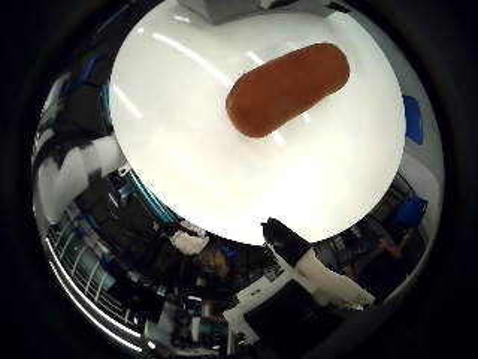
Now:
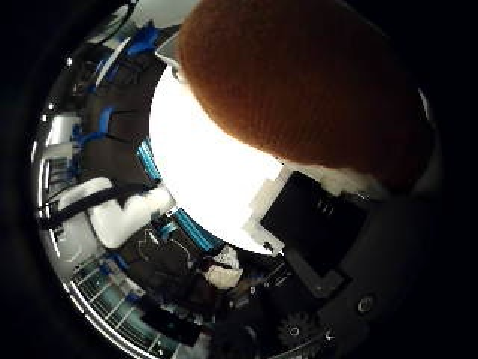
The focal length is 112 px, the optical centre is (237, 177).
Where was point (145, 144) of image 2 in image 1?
[109, 82]
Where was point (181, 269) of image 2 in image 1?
[147, 232]
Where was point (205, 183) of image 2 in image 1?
[161, 132]
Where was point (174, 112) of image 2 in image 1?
[148, 36]
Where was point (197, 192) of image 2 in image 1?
[149, 145]
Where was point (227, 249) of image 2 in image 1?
hidden
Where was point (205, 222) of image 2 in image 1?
[158, 191]
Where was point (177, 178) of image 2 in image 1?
[126, 123]
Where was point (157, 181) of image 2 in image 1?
[111, 130]
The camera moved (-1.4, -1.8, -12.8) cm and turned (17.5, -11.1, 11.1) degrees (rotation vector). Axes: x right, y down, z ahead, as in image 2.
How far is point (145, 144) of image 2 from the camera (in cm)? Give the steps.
Same point in image 1: (109, 82)
Lens distortion: too large to triangulate
Depth: about 44.0 cm
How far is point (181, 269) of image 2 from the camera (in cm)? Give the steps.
Same point in image 1: (147, 232)
Lens distortion: too large to triangulate
Depth: about 152.8 cm
